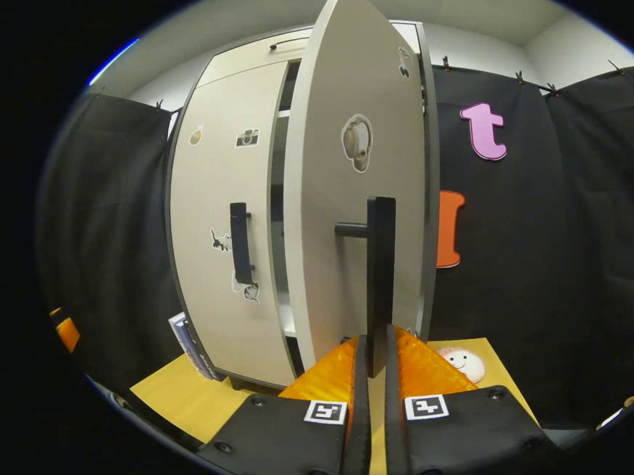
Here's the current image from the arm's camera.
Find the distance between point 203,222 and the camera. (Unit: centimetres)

about 21.9 centimetres

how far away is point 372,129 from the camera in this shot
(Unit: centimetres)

about 14.6 centimetres

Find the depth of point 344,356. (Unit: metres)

about 0.105 metres

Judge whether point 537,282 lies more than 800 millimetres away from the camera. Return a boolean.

false

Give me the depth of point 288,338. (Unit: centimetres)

about 22.9 centimetres

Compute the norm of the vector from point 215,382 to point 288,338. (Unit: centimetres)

about 26.5 centimetres

